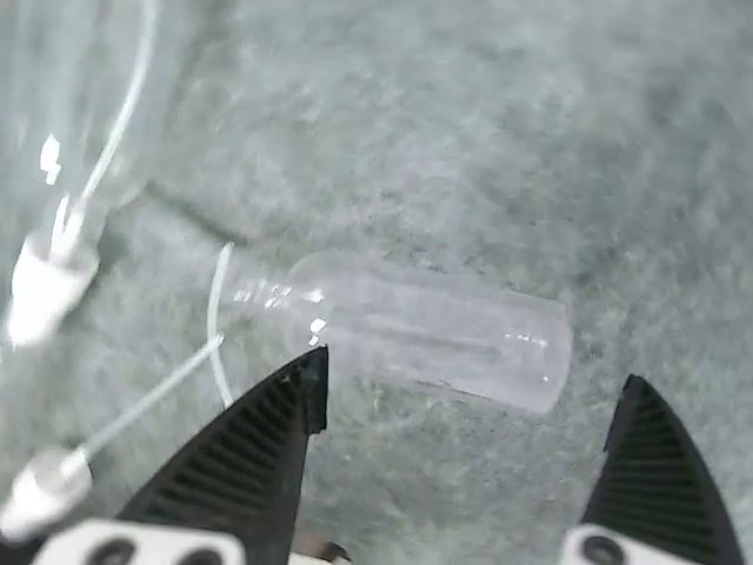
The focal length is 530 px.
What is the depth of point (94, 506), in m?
0.225
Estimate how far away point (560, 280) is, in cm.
20.5
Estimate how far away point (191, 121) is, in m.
0.186
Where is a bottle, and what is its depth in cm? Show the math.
Pixel: (464, 336)
Endpoints: (222, 291), (568, 361)
Apparent size = sqrt((568 - 222)^2 + (361 - 291)^2) = 353 px
Actual size ≈ 13.9 cm
Distance from the camera = focal length * actual size / apparent size = 530 * 13.9 / 353 = 20.9 cm
